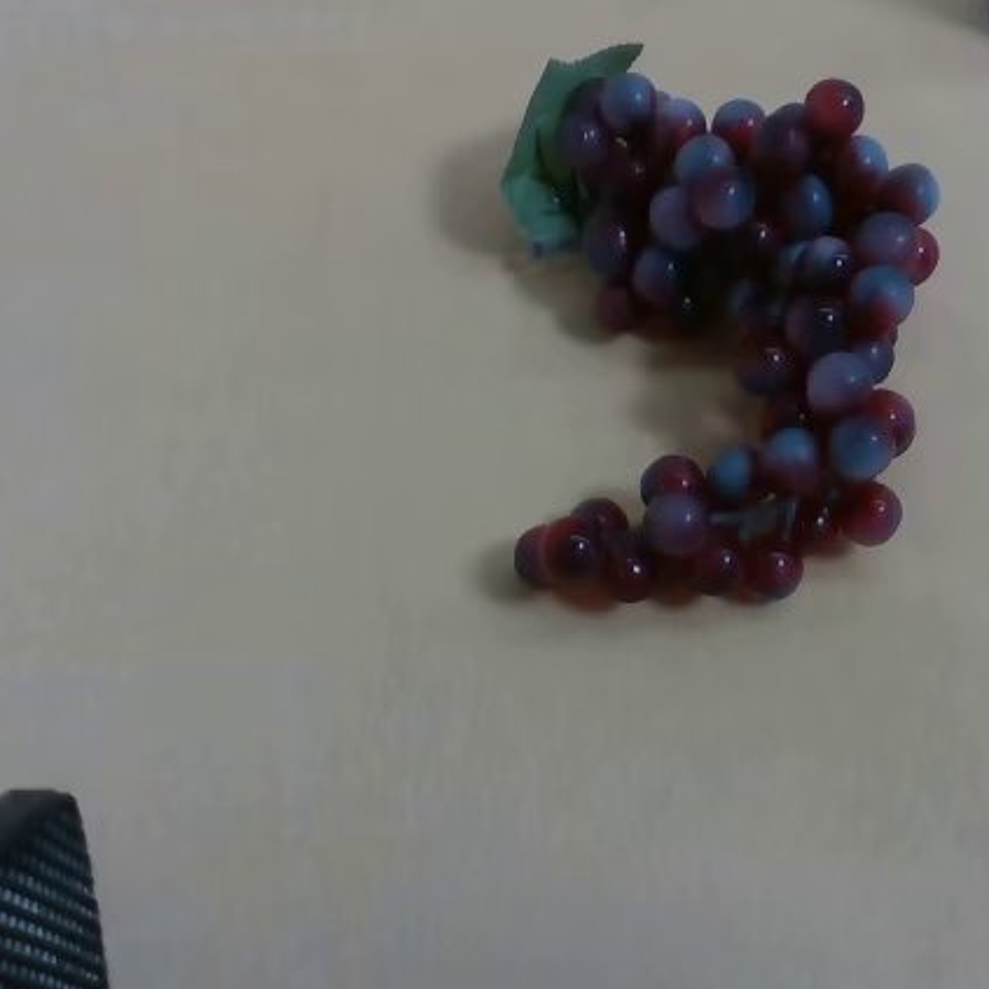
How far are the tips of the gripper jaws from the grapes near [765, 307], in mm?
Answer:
327 mm
